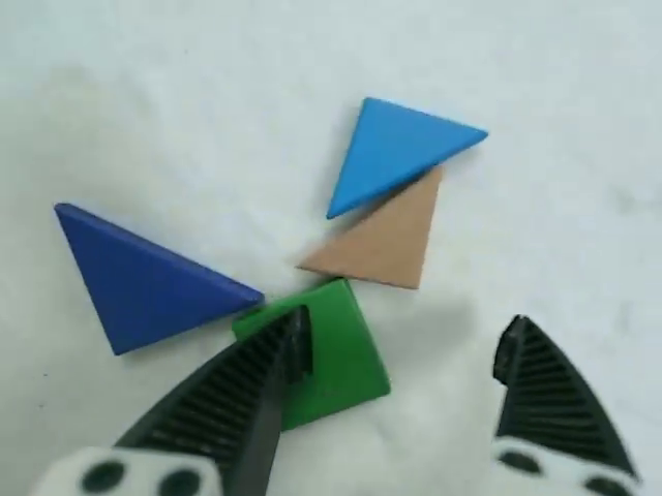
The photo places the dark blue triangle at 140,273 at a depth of 0.135 m.
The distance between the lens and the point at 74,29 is 0.139 m.
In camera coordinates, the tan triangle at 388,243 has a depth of 0.126 m.
